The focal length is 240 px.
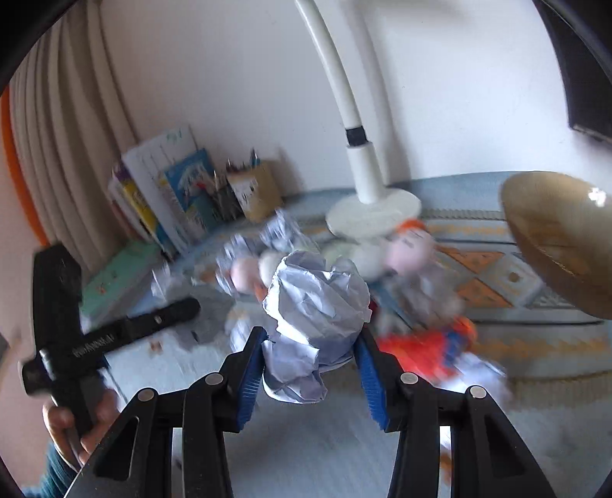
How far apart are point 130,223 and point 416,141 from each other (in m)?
0.755

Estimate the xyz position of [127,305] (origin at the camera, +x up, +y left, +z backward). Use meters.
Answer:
(-0.120, 0.415, -0.428)

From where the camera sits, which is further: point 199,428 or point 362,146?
point 362,146

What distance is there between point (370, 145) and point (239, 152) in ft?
1.110

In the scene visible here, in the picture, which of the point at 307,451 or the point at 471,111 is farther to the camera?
the point at 471,111

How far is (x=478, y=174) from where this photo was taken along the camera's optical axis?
0.342 m

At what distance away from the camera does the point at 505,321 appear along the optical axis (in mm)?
165

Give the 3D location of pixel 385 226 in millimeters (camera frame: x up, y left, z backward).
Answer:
(33, -115, -331)

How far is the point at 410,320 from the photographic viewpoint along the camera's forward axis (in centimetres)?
17.7

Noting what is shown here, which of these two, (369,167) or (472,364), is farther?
(369,167)

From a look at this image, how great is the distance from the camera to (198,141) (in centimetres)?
56.7

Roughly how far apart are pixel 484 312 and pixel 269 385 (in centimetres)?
21.7

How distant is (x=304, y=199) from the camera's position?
540mm

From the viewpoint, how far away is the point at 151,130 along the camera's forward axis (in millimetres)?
599

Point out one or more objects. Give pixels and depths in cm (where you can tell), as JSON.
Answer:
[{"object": "white desk lamp", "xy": [371, 207], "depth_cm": 39.0}, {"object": "wooden bowl", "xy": [556, 238]}, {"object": "pale blue crumpled paper ball", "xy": [314, 307], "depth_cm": 10.5}]

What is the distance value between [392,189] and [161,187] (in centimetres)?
51.2

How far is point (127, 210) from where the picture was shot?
1.723 ft

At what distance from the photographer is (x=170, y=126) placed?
56.6 cm
